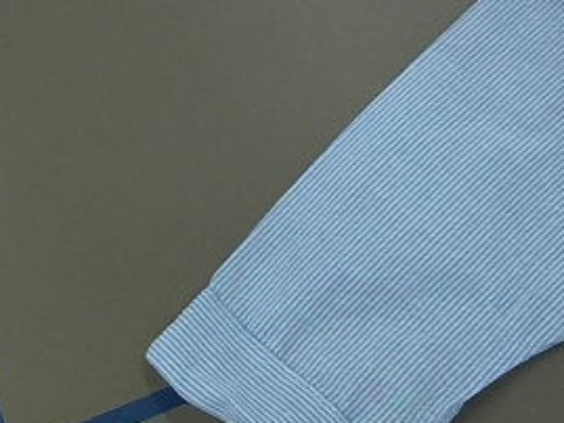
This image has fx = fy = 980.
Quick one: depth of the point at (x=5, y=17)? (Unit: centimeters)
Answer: 49.2 centimeters
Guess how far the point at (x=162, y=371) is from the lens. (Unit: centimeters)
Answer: 43.6 centimeters
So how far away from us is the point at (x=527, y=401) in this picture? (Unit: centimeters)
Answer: 45.0 centimeters
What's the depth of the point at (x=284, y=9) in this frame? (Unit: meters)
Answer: 0.503 meters
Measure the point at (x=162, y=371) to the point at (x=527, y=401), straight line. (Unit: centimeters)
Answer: 16.3 centimeters
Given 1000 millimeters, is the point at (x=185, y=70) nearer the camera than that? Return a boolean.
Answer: True
